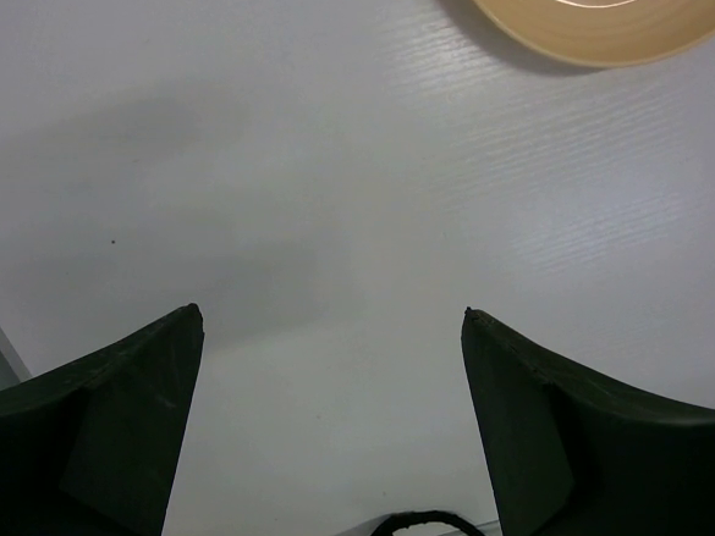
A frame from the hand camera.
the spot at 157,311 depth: 0.30m
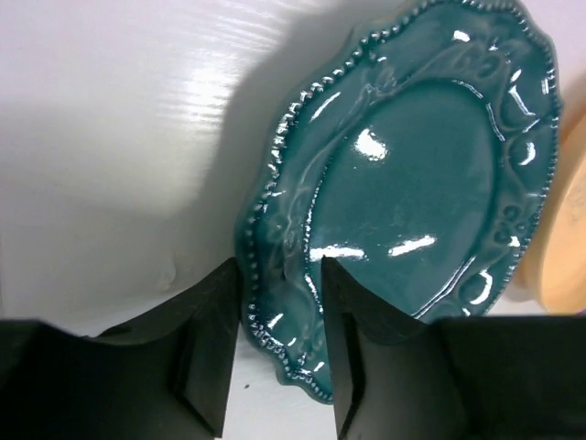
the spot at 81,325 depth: 0.12m
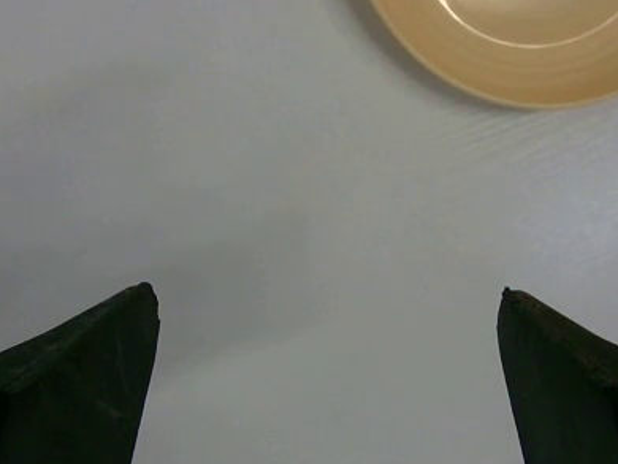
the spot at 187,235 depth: 0.33m
